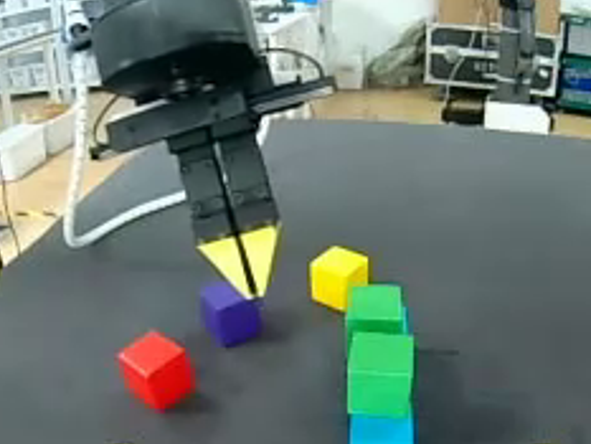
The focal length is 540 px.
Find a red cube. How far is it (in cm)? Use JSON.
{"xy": [153, 364], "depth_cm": 28.4}
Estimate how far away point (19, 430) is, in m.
0.268
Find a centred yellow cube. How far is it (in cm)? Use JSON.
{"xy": [341, 267], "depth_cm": 37.5}
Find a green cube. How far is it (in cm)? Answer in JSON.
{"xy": [379, 356], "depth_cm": 25.0}
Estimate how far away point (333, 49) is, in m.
4.171
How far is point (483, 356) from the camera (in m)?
0.339
